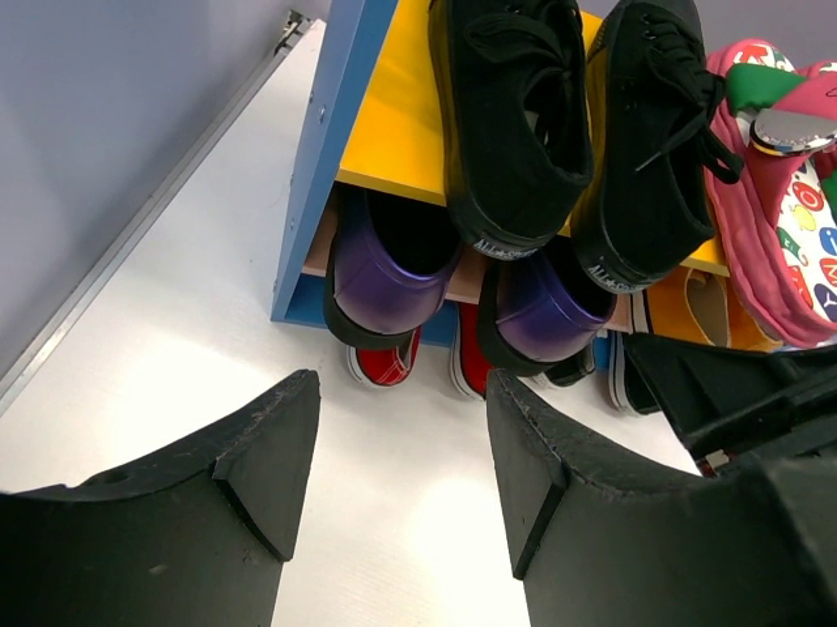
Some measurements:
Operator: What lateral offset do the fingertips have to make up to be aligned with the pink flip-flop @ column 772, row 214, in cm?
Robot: 22.9 to the right
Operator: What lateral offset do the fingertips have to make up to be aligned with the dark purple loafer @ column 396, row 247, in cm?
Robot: 0.9 to the left
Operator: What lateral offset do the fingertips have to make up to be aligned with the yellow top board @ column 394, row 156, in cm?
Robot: 0.9 to the left
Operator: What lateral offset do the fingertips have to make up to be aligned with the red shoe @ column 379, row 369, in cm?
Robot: 3.2 to the left
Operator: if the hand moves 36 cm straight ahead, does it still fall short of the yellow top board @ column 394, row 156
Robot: no
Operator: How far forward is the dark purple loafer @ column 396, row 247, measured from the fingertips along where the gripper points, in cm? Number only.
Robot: 15.6
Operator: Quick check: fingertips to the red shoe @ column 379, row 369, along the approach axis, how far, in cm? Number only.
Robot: 17.9
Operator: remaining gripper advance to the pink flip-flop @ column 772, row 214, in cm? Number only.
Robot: 17.2
